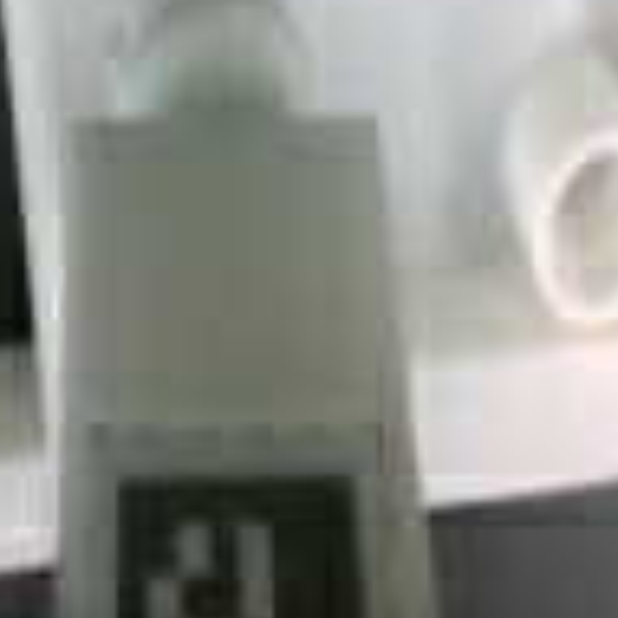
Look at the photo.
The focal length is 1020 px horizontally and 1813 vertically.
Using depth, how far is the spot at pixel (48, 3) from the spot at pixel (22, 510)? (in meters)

The distance from the spot at pixel (48, 3) to the spot at pixel (22, 510) is 0.074 m.

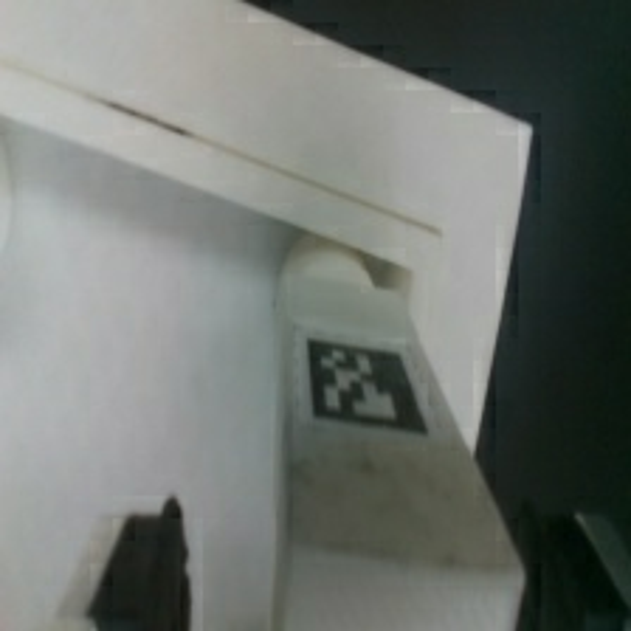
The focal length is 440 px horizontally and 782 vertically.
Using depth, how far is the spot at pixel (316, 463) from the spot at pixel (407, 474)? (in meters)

The distance from the spot at pixel (316, 463) to the spot at pixel (407, 474) is 0.014 m.

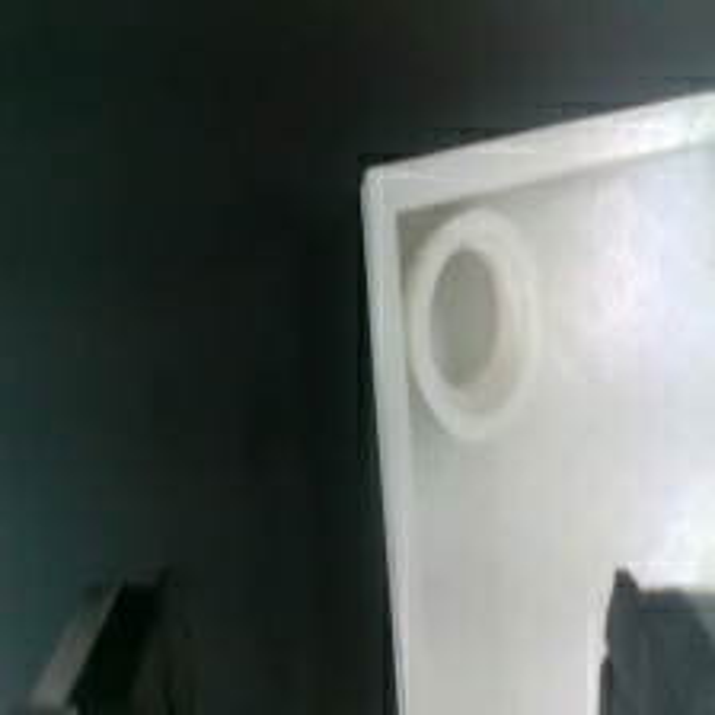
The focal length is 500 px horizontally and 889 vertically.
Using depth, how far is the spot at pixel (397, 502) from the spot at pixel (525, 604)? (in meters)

The distance from the spot at pixel (397, 502) to the spot at pixel (525, 604) is 0.044 m.

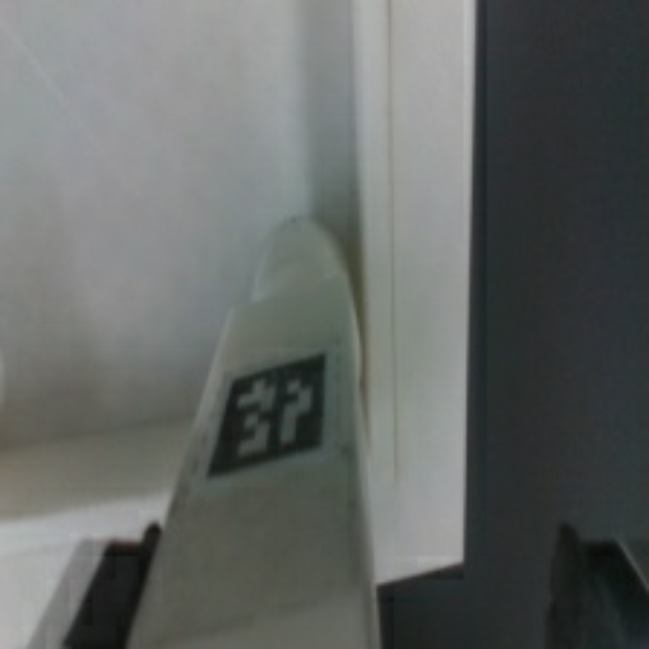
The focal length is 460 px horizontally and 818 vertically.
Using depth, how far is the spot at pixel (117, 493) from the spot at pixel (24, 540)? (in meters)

The distance from the spot at pixel (117, 493) to the spot at pixel (24, 540) is 0.027 m.

